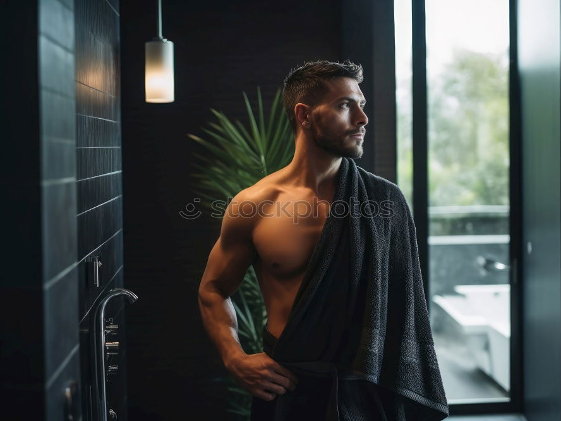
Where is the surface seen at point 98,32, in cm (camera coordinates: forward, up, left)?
(204, 56, 58)

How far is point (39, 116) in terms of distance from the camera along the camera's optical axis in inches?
38.7

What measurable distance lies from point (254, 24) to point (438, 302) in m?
1.70

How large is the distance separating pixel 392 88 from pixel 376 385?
179 centimetres

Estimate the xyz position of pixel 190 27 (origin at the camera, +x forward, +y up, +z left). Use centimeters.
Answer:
(304, 86, 42)

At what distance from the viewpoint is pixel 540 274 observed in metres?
3.08

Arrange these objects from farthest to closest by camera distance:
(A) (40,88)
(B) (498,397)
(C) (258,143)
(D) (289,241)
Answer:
(B) (498,397) > (C) (258,143) > (D) (289,241) > (A) (40,88)

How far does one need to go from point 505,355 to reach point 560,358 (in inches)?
19.4

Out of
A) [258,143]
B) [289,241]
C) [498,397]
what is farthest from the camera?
[498,397]

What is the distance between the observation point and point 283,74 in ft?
10.1

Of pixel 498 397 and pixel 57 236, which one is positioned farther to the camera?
pixel 498 397

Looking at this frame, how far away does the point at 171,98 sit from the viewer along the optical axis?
97.2 inches

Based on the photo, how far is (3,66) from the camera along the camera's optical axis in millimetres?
984

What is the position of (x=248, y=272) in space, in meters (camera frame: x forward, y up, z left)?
(2.82, -0.27, 0.14)

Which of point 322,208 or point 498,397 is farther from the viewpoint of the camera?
point 498,397

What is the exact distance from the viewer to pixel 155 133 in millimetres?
3074

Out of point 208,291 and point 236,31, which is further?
point 236,31

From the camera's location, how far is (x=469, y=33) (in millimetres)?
3227

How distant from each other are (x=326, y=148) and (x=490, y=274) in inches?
82.4

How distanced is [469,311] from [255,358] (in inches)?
83.8

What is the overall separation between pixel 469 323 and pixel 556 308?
23.1 inches

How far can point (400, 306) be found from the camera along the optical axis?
1.63 metres

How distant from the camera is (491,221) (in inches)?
132
